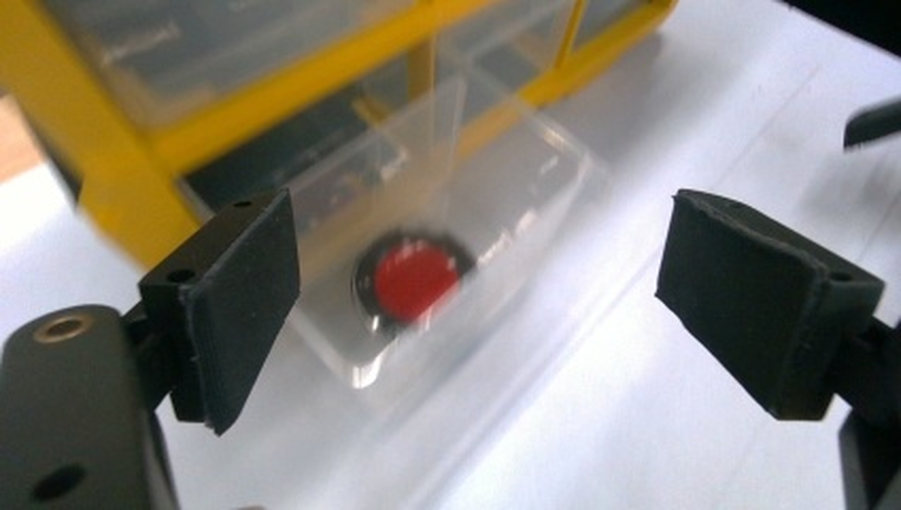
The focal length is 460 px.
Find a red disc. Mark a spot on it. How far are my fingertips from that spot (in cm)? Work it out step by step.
Where the fingertips would meet: pixel (471, 235), depth ≈ 10.8 cm
Red disc: pixel (417, 277), depth ≈ 22.2 cm
Ahead = object depth - fingertip depth = 22.2 - 10.8 = 11.4 cm
Right of the fingertips ≈ -2.1 cm
Down from the fingertips ≈ 1.5 cm
Distance = sqrt(ahead^2 + right^2 + down^2) = sqrt(11.4^2 + (-2.1)^2 + 1.5^2) = 11.7 cm
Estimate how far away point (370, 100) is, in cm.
27.3
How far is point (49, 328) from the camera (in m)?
0.06
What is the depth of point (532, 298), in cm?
25.9
